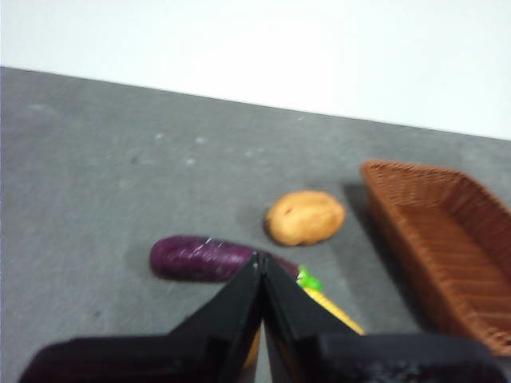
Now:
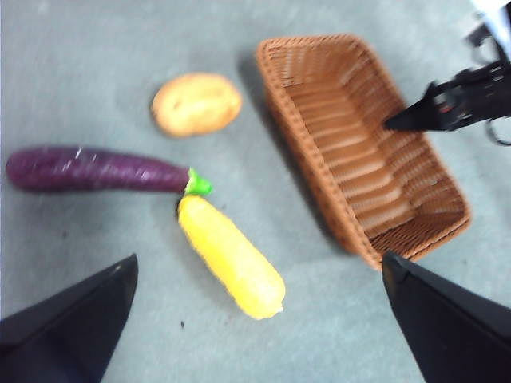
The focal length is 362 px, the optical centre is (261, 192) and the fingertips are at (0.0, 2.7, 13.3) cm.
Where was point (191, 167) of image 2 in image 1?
[301, 264]
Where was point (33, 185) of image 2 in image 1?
[169, 268]
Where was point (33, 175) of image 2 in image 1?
[172, 256]
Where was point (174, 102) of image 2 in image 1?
[285, 209]
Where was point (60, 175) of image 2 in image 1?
[192, 257]
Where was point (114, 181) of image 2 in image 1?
[234, 267]
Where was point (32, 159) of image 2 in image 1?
[172, 242]
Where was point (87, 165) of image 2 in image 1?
[214, 249]
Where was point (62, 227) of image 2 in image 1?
[185, 310]
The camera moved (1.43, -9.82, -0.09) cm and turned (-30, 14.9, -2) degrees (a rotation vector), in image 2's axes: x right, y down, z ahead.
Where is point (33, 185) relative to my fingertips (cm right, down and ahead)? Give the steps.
In image 1: (169, 268)
Lens distortion: small
Without the rotation = (169, 268) rotated by (30, -14.9, 2) degrees = (52, 64)
Shift in y = 64 - 185 = -121 px
Pixels from centre = 64 - 192 = -128 px
Depth = (focal length · move down - pixels from centre · move ahead) / shift = (362 · (-9.82) - (-128) · (-0.09)) / (-121) = (-3554.84 - 11.52) / (-121) = -3566.36 / (-121) = 29.5 cm
Right of the camera = (x - centre x) · depth / focal length = (33 - 261) · 29.5 / 362 = -18.6 cm
Down from the camera = (y - centre y) · depth / focal length = (185 - 192) · 29.5 / 362 = -0.6 cm
From the fingertips = (right, down, depth) - fingertips = (-18.6, -0.6, 29.5) - (0.0, 2.7, 13.3) = (-18.6, -3.3, 16.2) cm
Is that point where the fingertips would close? no
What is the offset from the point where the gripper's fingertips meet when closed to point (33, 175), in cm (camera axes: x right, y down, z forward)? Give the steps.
In image 1: (172, 256)
Lens distortion: small
Without the rotation = (172, 256) rotated by (30, -14.9, 2) degrees = (54, 50)
Shift in y = 50 - 175 = -125 px
Pixels from centre = 50 - 192 = -142 px
Depth = (focal length · move down - pixels from centre · move ahead) / shift = (362 · (-9.82) - (-142) · (-0.09)) / (-125) = (-3554.84 - 12.78) / (-125) = -3567.62 / (-125) = 28.5 cm
Right of the camera ≈ -17.8 cm
Down from the camera ≈ -1.3 cm
From the fingertips = (right, down, depth) - fingertips = (-17.8, -1.3, 28.5) - (0.0, 2.7, 13.3) = (-17.8, -4.0, 15.2) cm
Is that point where the fingertips would close? no
